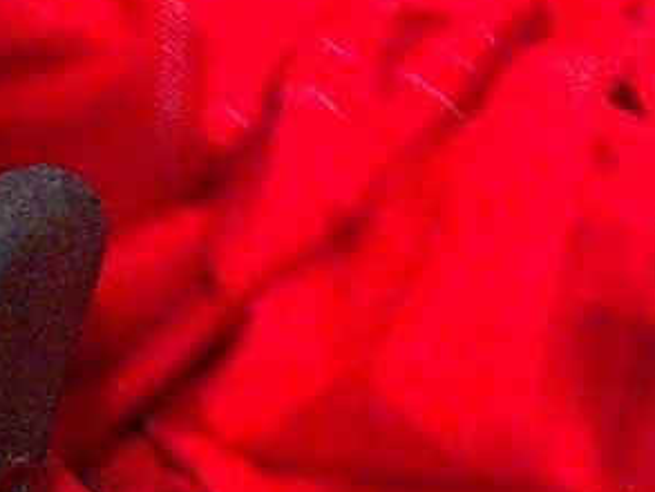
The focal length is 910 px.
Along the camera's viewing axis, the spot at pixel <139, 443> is 12.7 cm out.
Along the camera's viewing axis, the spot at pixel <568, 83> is 14.7 cm out.
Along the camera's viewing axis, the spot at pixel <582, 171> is 13.4 cm out.
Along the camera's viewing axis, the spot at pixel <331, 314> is 13.0 cm out.
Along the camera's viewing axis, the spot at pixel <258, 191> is 14.1 cm out.
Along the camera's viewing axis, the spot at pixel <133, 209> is 13.7 cm out.
